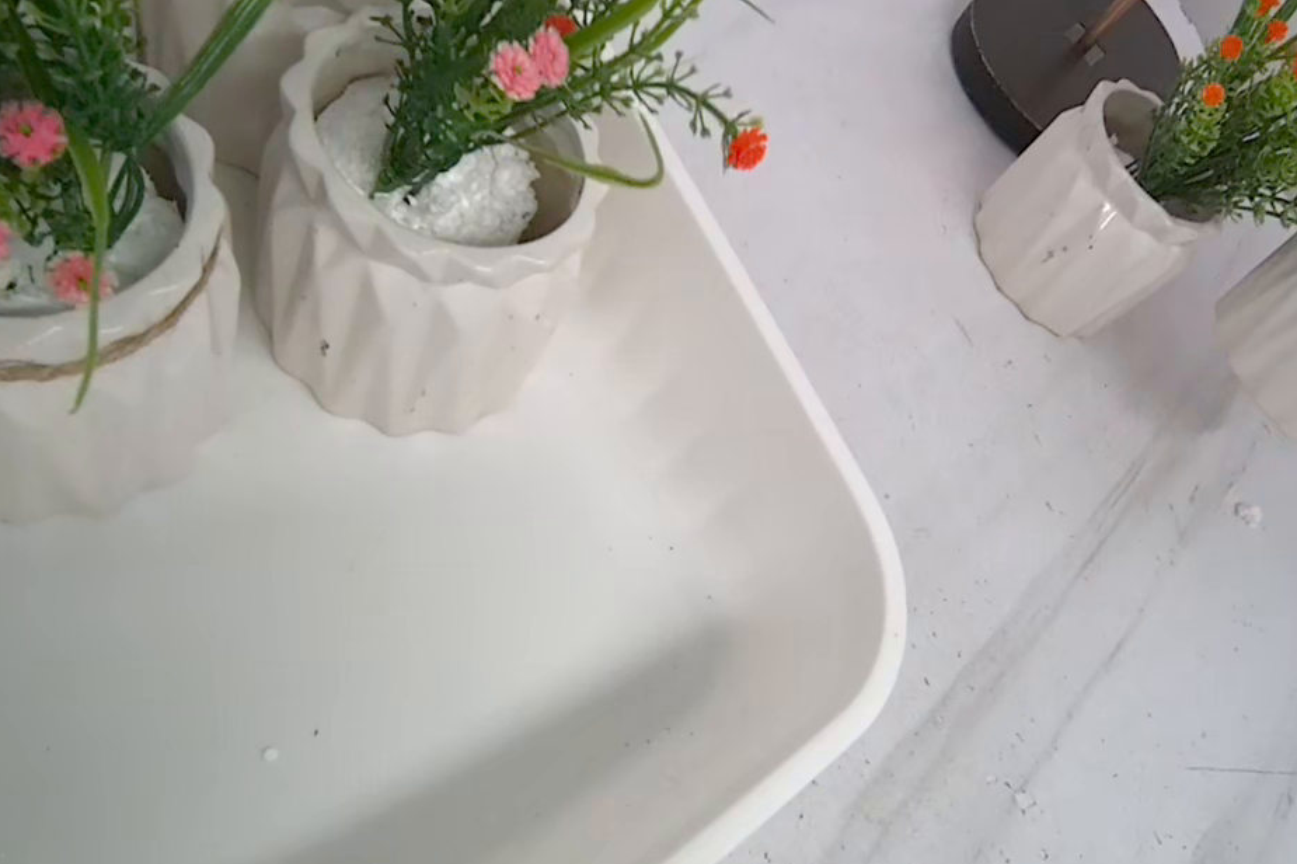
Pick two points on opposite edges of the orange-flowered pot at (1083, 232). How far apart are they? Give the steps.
Actual size ≈ 8.6 cm
Opposite edges: (1032, 145), (1164, 284)
Size in pixels = √((1164 - 1032)² + (284 - 145)²) = 192 px
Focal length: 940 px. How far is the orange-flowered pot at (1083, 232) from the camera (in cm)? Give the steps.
Depth = focal length × actual size / size in pixels = 940 × 8.6 / 192 = 42.1 cm
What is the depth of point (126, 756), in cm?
23.0
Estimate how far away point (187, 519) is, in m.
0.257
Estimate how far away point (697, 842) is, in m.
0.217
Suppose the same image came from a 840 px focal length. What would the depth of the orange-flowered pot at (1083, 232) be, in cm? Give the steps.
Depth = focal length × actual size / size in pixels = 840 × 8.6 / 192 = 37.6 cm
